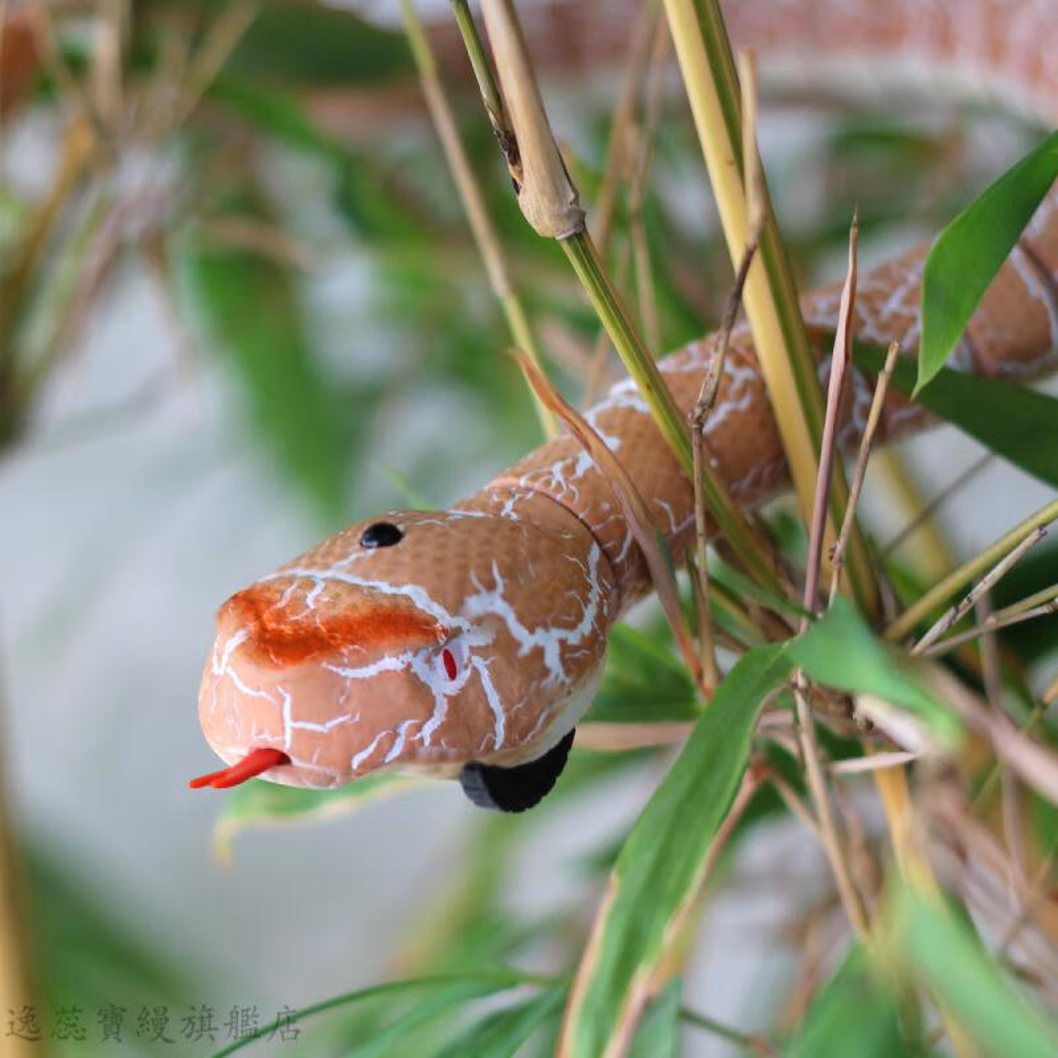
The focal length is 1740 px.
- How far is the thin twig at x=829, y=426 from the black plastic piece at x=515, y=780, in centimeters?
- Roughly 6.3 cm.
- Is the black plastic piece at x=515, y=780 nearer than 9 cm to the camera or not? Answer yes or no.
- No
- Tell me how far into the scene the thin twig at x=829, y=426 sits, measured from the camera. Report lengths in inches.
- Roughly 8.4 in from the viewpoint.
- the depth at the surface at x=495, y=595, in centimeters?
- Estimated at 21.7 cm.
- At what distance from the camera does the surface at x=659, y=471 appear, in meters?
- Roughly 0.245 m from the viewpoint.
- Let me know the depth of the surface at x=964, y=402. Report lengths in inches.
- That's 9.7 in.
